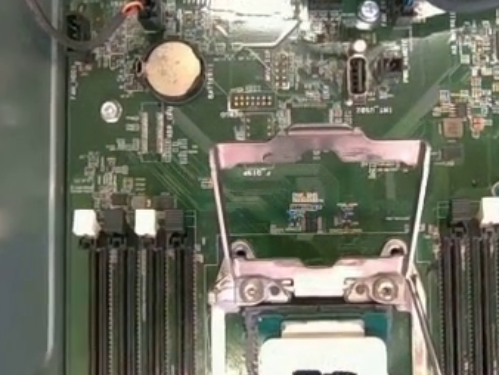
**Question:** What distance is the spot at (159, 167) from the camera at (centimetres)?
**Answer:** 21.4 cm

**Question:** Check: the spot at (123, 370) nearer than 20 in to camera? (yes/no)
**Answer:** yes

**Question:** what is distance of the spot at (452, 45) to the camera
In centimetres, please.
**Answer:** 20.7 cm

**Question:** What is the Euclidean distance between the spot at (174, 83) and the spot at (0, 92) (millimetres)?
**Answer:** 57 mm

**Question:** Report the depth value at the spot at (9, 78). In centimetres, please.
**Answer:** 18.2 cm

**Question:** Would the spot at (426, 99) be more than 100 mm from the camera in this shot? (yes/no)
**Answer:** yes

